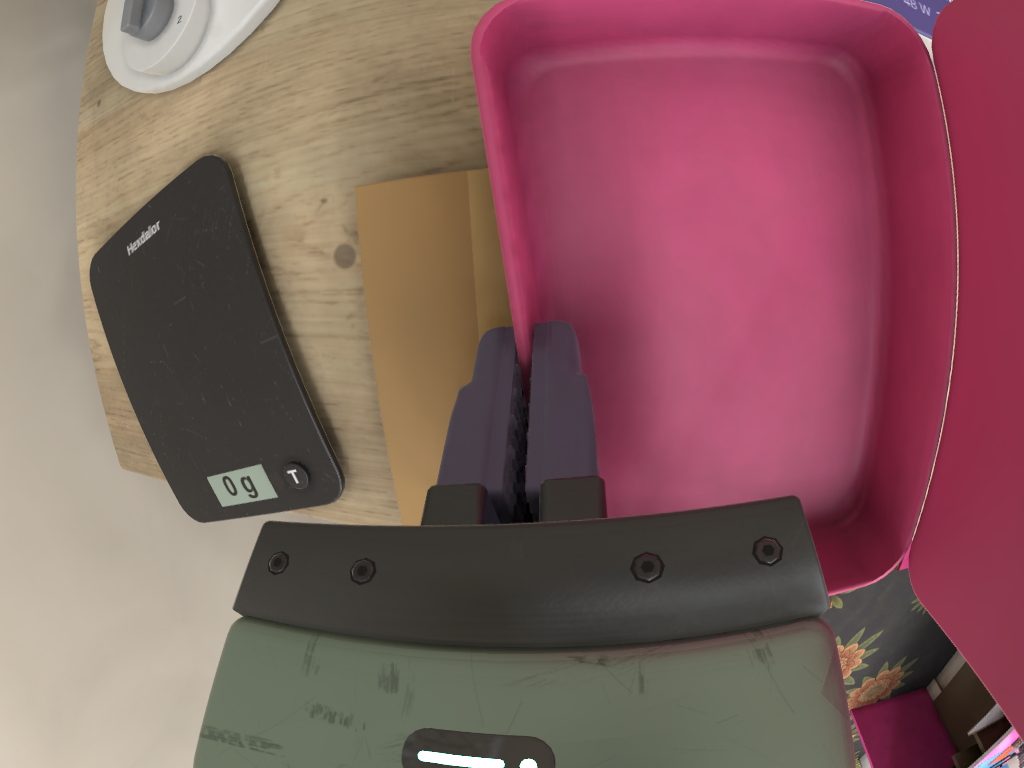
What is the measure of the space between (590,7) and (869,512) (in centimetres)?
19.6

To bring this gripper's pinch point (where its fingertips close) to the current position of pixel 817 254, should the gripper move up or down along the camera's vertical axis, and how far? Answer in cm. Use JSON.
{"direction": "up", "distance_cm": 4.0}

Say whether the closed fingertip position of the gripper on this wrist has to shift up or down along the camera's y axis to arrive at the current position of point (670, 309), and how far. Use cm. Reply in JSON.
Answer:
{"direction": "up", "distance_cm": 2.1}

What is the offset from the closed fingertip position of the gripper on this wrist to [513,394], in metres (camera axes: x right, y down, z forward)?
(-0.007, 0.005, -0.029)

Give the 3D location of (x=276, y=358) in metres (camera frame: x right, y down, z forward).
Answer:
(-0.128, -0.014, 0.225)

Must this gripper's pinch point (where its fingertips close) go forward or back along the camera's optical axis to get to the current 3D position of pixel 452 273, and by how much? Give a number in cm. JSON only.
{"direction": "forward", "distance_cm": 3.6}

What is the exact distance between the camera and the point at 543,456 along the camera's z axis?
85mm

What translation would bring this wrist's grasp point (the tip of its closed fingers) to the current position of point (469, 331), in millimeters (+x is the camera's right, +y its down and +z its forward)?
(-24, -18, 42)

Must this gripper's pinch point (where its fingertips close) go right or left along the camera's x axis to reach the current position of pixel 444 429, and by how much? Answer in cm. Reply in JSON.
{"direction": "left", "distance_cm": 3.5}

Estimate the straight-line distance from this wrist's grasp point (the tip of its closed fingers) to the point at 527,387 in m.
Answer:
0.021

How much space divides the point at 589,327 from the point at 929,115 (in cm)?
12.9

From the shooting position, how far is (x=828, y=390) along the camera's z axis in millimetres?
135

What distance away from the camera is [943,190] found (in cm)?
7.9

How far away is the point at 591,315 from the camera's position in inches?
5.51

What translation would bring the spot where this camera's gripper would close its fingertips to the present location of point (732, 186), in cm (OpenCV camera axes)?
(6.0, -5.8, -1.1)

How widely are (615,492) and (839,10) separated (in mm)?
172

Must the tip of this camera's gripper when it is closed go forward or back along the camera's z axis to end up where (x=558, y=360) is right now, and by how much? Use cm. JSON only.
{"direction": "back", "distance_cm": 2.7}

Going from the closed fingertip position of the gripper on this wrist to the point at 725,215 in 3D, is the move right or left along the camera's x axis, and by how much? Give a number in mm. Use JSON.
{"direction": "right", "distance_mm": 58}

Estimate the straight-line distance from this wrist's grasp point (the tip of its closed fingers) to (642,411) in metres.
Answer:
0.041

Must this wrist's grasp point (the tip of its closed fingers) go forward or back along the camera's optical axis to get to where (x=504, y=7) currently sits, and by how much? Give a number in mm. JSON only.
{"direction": "back", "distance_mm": 49}
